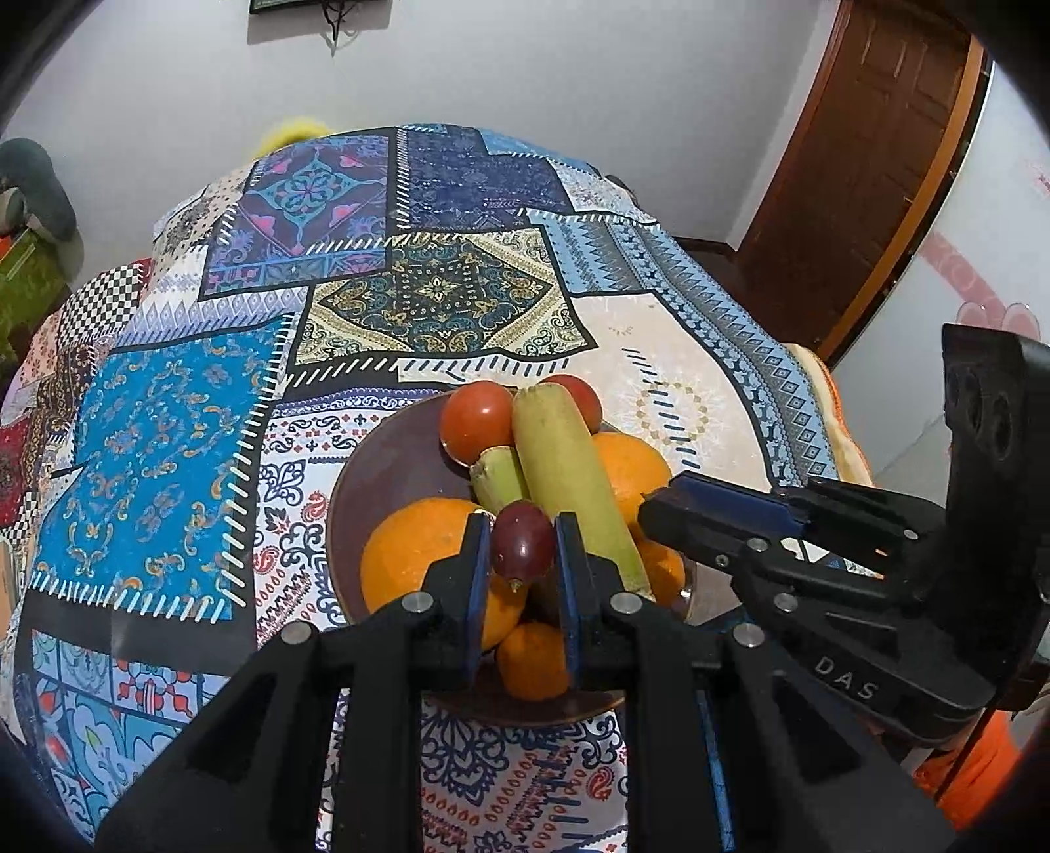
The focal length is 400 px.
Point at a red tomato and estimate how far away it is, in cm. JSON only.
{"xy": [476, 416], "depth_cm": 19.9}
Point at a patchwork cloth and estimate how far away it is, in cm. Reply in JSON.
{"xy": [188, 416], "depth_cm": 20.6}
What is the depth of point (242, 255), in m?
0.31
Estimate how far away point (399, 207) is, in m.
0.37
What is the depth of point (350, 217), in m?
0.35
